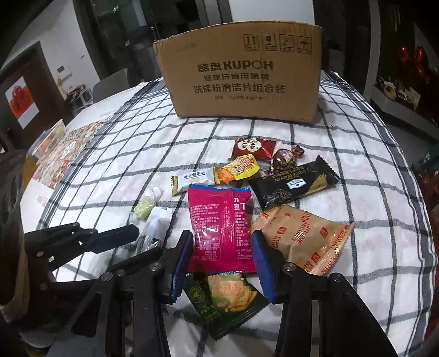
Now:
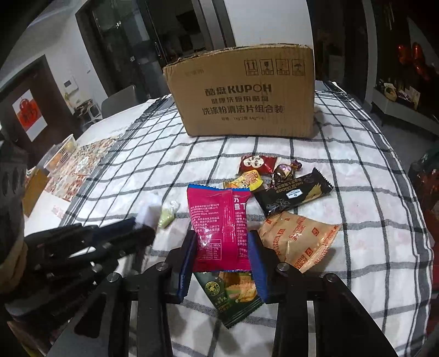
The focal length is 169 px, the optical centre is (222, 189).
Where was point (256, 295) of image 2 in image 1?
[250, 303]
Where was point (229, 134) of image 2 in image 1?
[223, 116]
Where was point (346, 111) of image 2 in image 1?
[349, 101]
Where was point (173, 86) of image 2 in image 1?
[163, 62]
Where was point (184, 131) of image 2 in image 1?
[173, 112]
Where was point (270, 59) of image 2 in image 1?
[273, 33]
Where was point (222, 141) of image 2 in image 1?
[214, 123]
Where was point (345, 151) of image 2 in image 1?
[350, 141]
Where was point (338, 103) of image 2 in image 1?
[340, 93]
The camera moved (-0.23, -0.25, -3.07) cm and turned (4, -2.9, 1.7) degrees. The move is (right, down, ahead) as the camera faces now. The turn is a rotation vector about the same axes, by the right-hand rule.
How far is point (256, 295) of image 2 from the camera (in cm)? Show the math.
Match in image 1: (250, 303)
Lens distortion: too large to triangulate
Depth ~ 12.7 cm
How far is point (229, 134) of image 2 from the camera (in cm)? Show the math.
Match in image 1: (223, 116)
Lens distortion: too large to triangulate
Depth ~ 29.9 cm
